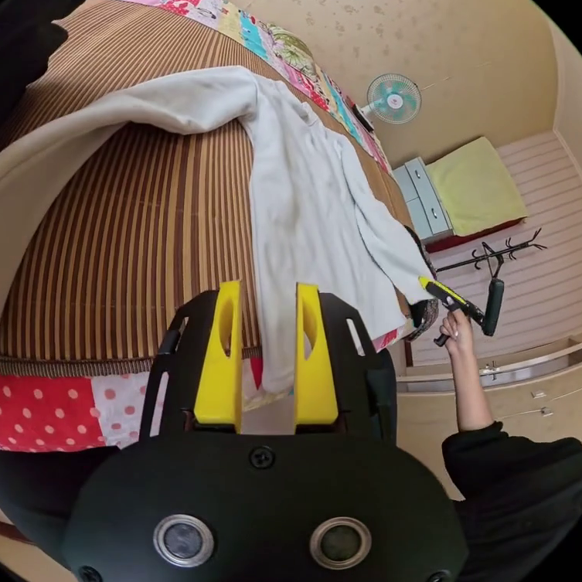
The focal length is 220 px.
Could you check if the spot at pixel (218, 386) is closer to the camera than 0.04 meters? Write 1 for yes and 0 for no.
0
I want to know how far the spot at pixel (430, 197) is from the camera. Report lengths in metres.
1.96 meters
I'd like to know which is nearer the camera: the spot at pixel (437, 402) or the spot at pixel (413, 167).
The spot at pixel (437, 402)
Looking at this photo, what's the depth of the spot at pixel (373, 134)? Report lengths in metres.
1.38 meters
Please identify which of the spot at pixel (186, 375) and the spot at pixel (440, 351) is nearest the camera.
The spot at pixel (186, 375)
